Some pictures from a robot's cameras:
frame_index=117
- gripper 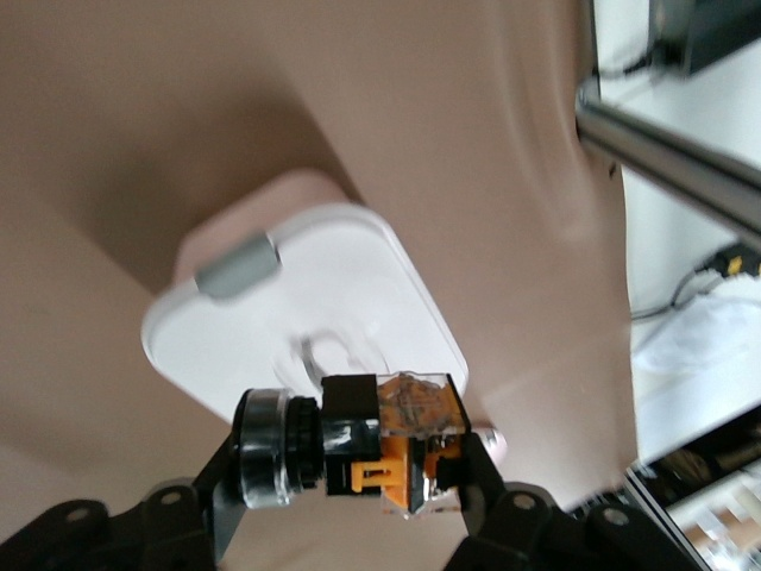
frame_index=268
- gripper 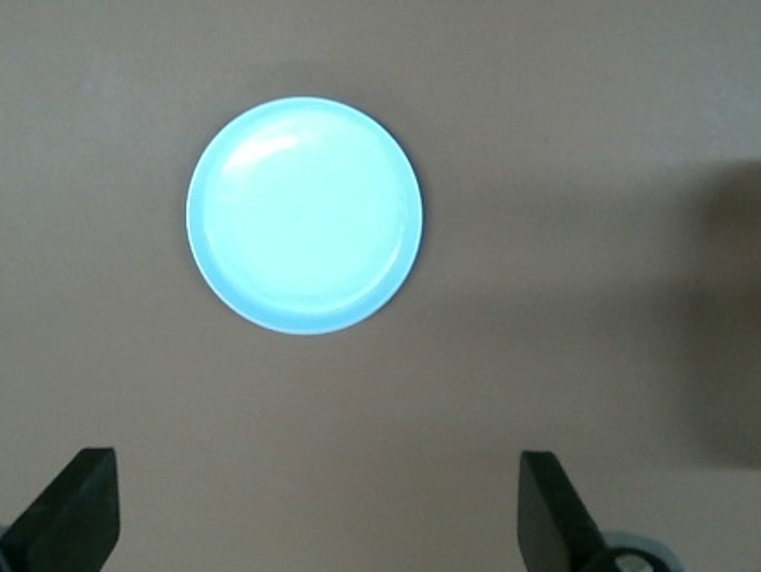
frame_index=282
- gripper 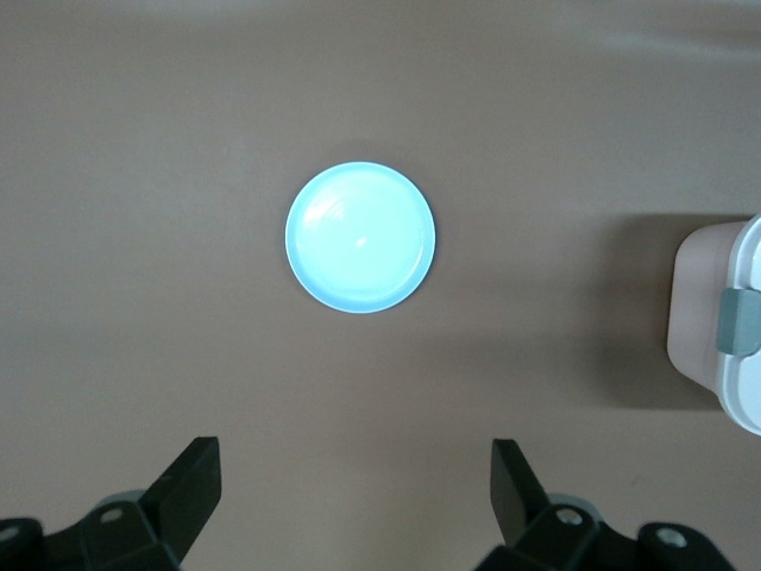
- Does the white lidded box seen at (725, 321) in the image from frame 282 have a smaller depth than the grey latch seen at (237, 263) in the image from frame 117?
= No.
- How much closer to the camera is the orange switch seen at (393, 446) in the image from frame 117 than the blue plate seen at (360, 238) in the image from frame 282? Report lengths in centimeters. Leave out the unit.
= 45.7
